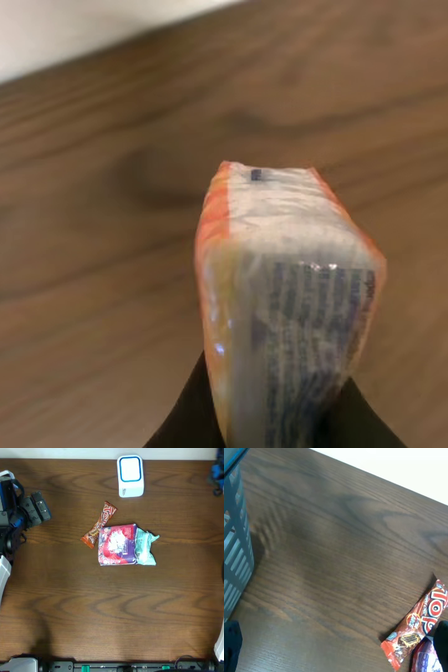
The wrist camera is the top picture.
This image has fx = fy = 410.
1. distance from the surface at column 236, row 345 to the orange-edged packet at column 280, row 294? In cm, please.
1.0cm
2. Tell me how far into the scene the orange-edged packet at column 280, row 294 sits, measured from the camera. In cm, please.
6.1cm
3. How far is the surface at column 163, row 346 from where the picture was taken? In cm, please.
20.5cm
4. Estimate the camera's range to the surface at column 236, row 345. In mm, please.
62mm
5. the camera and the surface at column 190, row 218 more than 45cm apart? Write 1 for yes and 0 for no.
0
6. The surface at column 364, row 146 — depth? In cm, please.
24.0cm
